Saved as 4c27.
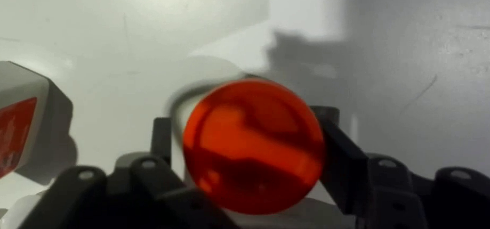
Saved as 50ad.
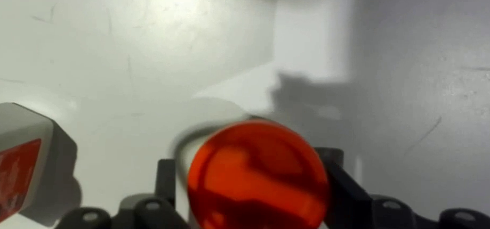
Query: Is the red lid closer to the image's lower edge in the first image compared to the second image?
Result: No.
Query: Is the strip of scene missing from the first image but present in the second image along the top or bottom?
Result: Top.
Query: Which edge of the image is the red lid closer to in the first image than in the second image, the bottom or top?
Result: Top.
